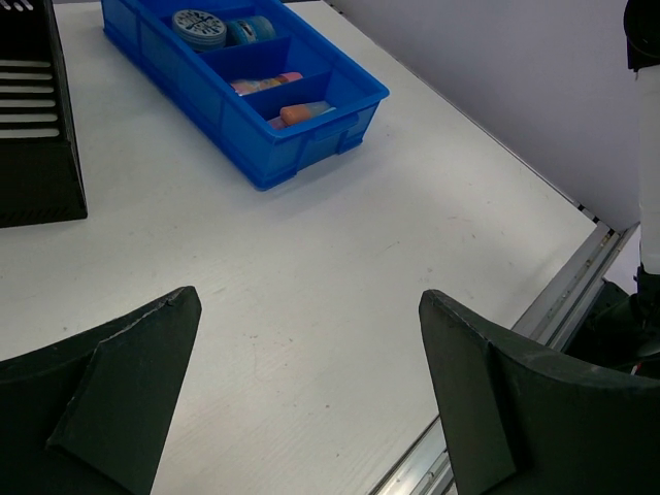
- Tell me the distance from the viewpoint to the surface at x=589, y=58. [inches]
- About 23.7 inches.
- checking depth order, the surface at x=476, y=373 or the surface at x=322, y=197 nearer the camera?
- the surface at x=476, y=373
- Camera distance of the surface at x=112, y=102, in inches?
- I'd say 18.6 inches.
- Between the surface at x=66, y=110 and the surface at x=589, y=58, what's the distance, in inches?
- Close to 27.3 inches.
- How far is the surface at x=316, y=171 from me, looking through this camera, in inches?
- Close to 19.9 inches.
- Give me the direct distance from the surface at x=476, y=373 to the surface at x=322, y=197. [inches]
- Close to 15.8 inches.
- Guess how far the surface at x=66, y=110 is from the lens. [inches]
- Somewhere near 13.7 inches.
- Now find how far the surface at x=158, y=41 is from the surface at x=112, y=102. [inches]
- The distance is about 3.5 inches.
